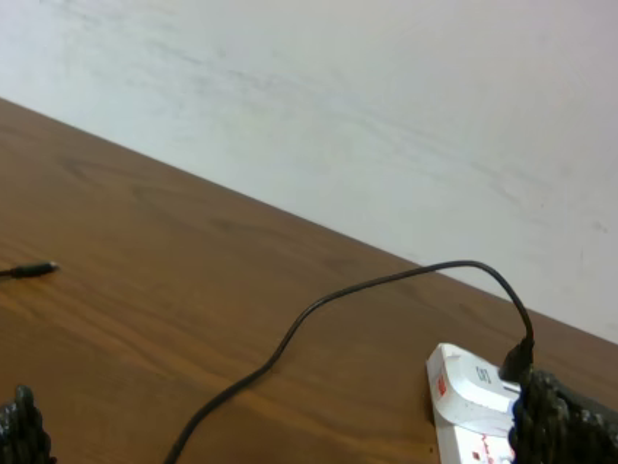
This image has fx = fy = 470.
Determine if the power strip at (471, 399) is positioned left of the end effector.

no

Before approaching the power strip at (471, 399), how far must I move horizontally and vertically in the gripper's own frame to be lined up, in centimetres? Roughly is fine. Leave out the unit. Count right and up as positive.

(14, -15)

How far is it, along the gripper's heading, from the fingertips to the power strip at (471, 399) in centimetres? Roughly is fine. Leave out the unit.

18

